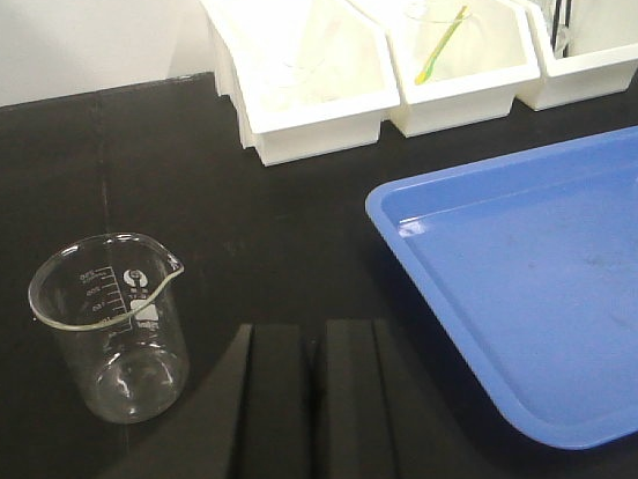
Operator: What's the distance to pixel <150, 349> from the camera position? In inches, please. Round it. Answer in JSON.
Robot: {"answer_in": 13}
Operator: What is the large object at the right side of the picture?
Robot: A blue tray
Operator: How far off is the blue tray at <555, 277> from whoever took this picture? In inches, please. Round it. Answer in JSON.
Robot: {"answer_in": 18}
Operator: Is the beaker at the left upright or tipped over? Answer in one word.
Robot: Upright
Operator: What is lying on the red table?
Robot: The table is black, not red.
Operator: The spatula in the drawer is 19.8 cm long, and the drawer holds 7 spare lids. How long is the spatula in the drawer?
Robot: The spatula in the drawer is 19.8 cm long.
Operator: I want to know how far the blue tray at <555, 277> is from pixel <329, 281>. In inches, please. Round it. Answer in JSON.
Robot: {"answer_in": 7}
